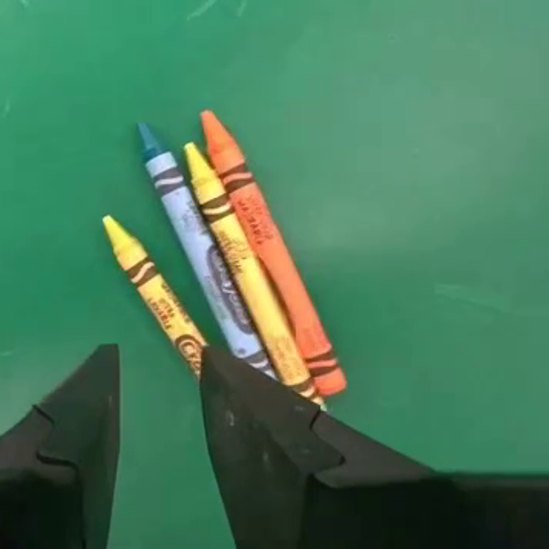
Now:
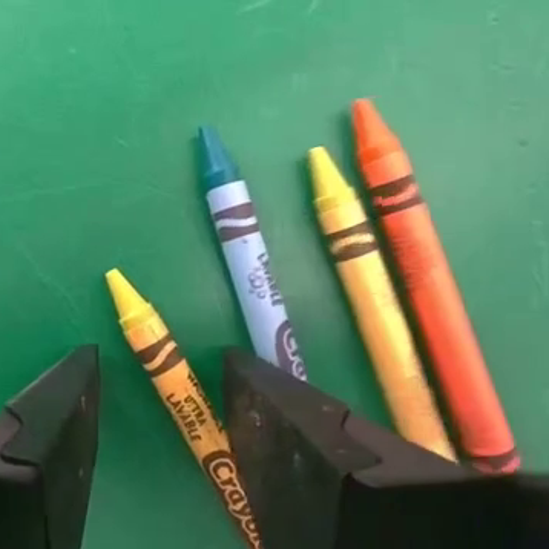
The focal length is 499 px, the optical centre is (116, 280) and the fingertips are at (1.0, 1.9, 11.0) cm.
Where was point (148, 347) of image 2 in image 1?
[133, 266]
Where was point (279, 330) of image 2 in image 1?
[209, 251]
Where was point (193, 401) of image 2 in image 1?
[165, 301]
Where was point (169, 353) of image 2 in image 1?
[147, 270]
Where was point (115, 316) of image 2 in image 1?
[111, 247]
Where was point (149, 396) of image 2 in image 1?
[136, 299]
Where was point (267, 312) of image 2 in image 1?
[197, 240]
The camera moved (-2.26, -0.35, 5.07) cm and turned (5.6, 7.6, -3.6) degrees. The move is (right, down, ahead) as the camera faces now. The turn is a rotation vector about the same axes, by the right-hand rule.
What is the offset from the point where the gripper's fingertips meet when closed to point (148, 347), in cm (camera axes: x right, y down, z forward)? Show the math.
Same point in image 1: (133, 266)
Lens distortion: small
Without the rotation = (133, 266) rotated by (-5.6, -7.6, 3.6) degrees = (66, 314)
Parallax in x = 66 - 148 = -82 px
Pixels from centre = 66 - 116 = -50 px
Depth = (focal length * move right - pixels from centre * move ahead) / parallax = (499 * (-2.26) - (-50) * 5.07) / (-82) = (-1127.74 - (-253.5)) / (-82) = -874.24 / (-82) = 10.7 cm
Right of the camera = (x - centre x) * depth / focal length = (148 - 116) * 10.7 / 499 = 0.7 cm
Down from the camera = (y - centre y) * depth / focal length = (347 - 280) * 10.7 / 499 = 1.4 cm
Offset = (right, down, depth) - fingertips = (0.7, 1.4, 10.7) - (1.0, 1.9, 11.0) = (-0.3, -0.5, -0.3) cm
Between the fingers? yes
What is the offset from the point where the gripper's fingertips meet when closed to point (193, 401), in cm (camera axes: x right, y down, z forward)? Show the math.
Same point in image 1: (165, 301)
Lens distortion: small
Without the rotation = (165, 301) rotated by (-5.6, -7.6, 3.6) degrees = (96, 351)
Parallax in x = 96 - 193 = -97 px
Pixels from centre = 96 - 116 = -20 px
Depth = (focal length * move right - pixels from centre * move ahead) / parallax = (499 * (-2.26) - (-20) * 5.07) / (-97) = (-1127.74 - (-101.4)) / (-97) = -1026.34 / (-97) = 10.6 cm
Right of the camera = (x - centre x) * depth / focal length = (193 - 116) * 10.6 / 499 = 1.6 cm
Down from the camera = (y - centre y) * depth / focal length = (401 - 280) * 10.6 / 499 = 2.6 cm
Offset = (right, down, depth) - fingertips = (1.6, 2.6, 10.6) - (1.0, 1.9, 11.0) = (0.6, 0.7, -0.4) cm
Between the fingers? yes
